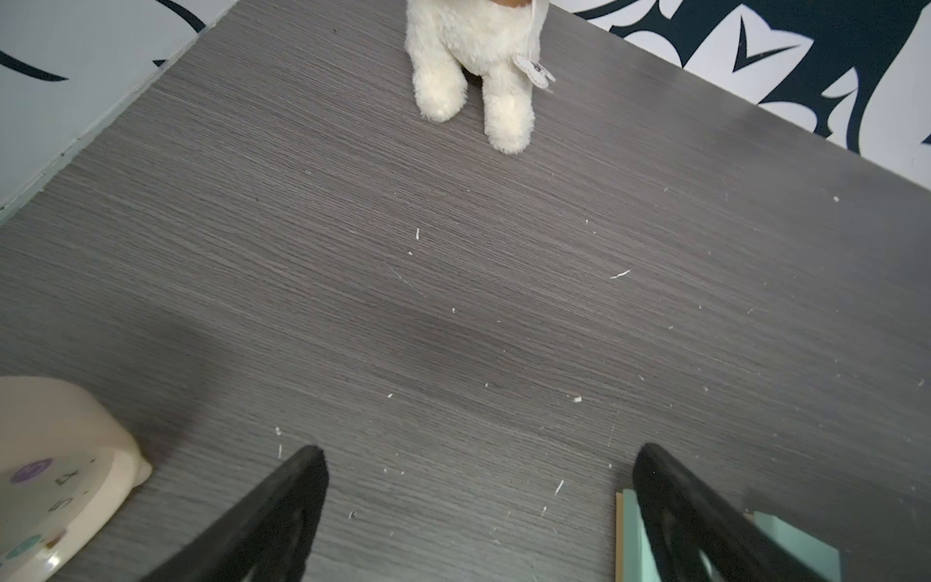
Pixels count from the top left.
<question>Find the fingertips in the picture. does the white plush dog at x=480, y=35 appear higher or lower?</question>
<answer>higher</answer>
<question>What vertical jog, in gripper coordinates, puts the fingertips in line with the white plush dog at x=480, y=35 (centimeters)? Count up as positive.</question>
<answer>13</answer>
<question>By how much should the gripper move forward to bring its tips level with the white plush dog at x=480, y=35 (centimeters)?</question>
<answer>24</answer>
